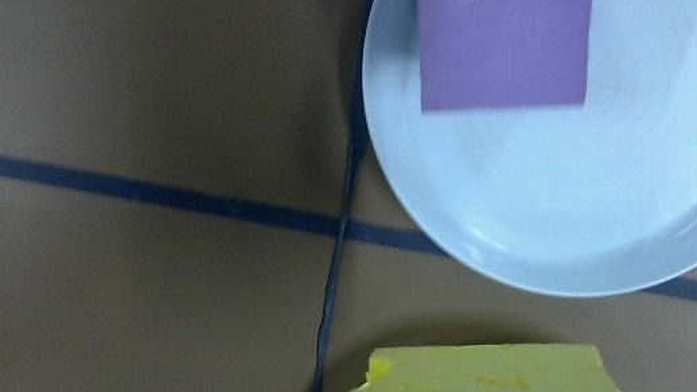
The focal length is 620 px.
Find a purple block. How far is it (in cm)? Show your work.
Position in the image: (503, 4)
Edge pixels: (419, 25), (588, 25)
Apparent size = 588 − 419 = 169 px
Physical size ≈ 5.5 cm
Depth = focal length × physical size / apparent size = 620 × 5.5 / 169 = 20.2 cm
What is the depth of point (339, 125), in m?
0.28
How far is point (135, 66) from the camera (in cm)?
27.5
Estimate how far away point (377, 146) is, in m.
0.27
